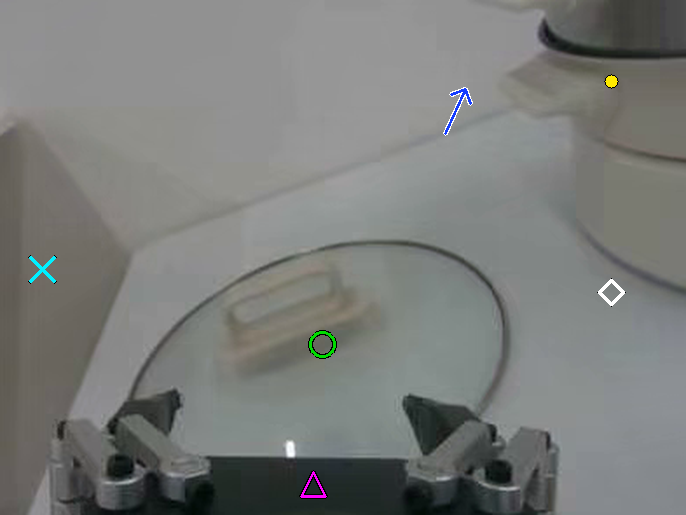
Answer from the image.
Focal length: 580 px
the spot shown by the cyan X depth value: 68.4 cm
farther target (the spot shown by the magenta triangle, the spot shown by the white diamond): the spot shown by the white diamond
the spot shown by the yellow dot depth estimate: 31.6 cm
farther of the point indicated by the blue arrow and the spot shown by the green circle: the point indicated by the blue arrow
